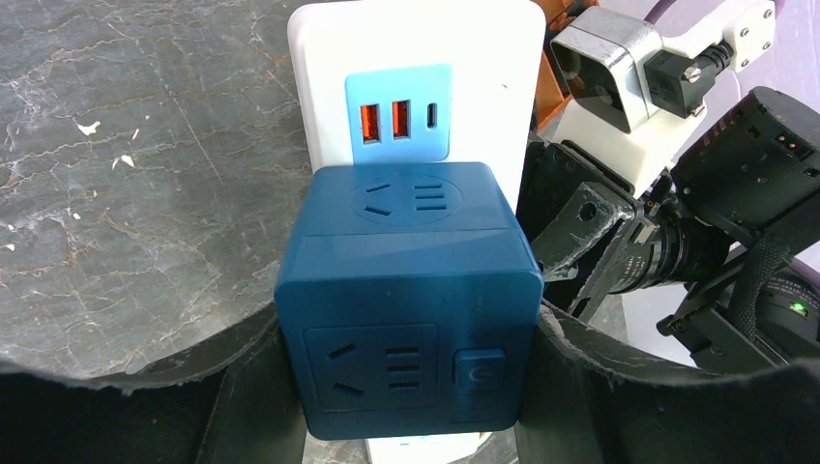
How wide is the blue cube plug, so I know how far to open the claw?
~58 mm.

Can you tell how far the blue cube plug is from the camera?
~89 mm.

